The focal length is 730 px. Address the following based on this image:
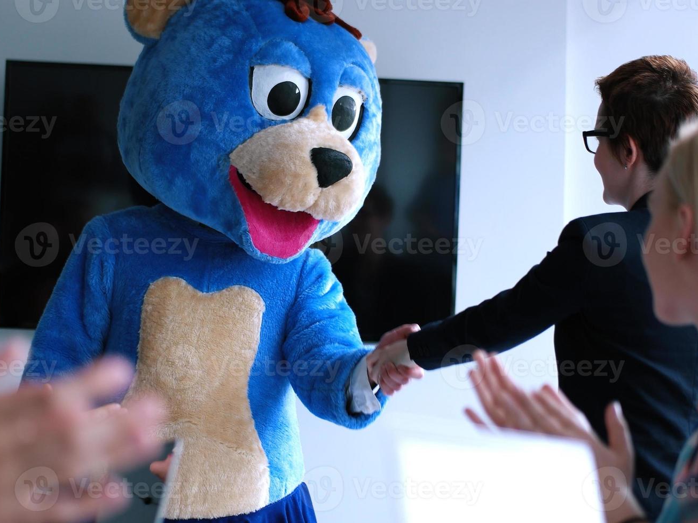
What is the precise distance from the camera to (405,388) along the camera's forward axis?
2.69 meters

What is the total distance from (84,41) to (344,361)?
5.71ft

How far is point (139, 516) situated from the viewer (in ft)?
2.68

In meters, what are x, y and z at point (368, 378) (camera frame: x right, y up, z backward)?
(0.04, -0.23, -1.43)

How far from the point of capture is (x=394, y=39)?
106 inches

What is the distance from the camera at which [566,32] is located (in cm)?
274

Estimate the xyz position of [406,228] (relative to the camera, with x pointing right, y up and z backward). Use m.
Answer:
(0.20, 0.12, -2.62)

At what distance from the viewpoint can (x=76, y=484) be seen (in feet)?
1.68

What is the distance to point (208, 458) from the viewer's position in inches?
54.3

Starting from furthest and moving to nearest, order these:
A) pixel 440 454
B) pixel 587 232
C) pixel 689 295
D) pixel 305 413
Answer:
pixel 305 413 → pixel 440 454 → pixel 587 232 → pixel 689 295

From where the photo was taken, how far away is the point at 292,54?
1438 mm

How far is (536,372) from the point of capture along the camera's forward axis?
276 centimetres

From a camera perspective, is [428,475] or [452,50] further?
[452,50]

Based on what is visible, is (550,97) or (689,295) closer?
(689,295)

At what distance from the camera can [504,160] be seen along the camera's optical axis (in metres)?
2.72

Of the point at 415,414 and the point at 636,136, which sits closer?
the point at 636,136

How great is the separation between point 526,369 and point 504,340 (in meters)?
1.44

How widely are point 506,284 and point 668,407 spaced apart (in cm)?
152

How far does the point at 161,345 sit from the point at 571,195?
75.1 inches

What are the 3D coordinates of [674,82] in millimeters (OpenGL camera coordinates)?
(608, 335, -1401)

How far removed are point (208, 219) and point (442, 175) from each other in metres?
1.38

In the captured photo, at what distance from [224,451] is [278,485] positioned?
133mm

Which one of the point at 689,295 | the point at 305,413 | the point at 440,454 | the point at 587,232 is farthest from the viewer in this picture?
the point at 305,413
